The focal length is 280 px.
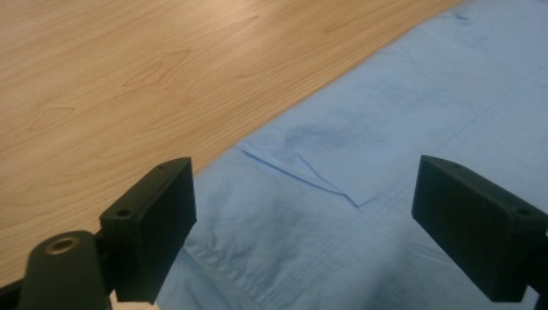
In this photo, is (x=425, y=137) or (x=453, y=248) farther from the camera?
(x=425, y=137)

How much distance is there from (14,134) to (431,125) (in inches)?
11.51

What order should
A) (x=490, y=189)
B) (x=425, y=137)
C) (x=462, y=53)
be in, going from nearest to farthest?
(x=490, y=189) < (x=425, y=137) < (x=462, y=53)

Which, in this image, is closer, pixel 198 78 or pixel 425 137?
pixel 425 137

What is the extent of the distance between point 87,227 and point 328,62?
0.210 metres

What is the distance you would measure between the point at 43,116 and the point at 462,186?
0.258 meters

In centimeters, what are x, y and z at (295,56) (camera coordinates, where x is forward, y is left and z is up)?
(23.6, -1.7, 8.3)

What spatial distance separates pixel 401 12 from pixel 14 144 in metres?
0.335

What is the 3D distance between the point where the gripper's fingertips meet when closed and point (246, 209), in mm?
61

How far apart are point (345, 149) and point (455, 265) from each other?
89 mm

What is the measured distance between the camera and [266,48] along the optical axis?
0.785ft

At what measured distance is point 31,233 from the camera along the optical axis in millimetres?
166

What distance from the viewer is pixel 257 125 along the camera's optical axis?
204mm

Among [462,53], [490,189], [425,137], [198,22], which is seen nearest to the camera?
[490,189]

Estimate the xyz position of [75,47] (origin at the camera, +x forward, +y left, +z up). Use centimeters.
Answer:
(23.6, 16.9, 9.2)

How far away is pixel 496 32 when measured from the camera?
9.02 inches

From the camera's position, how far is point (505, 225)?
2.56 inches

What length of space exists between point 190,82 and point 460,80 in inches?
8.21

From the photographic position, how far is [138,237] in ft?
0.213

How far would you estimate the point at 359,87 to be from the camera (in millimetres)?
204

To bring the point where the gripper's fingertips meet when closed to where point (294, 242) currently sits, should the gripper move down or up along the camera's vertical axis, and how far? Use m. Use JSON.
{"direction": "down", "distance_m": 0.041}

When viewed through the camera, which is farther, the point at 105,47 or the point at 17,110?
the point at 105,47

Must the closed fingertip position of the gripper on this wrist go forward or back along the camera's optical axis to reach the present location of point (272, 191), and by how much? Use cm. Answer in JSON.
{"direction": "forward", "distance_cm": 5.5}

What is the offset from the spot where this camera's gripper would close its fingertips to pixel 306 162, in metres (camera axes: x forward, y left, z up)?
(0.067, -0.011, 0.003)

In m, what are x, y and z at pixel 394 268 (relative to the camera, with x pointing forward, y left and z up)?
(0.155, -0.067, -0.063)

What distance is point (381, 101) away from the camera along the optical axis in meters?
0.199

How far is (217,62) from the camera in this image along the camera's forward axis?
0.758 feet
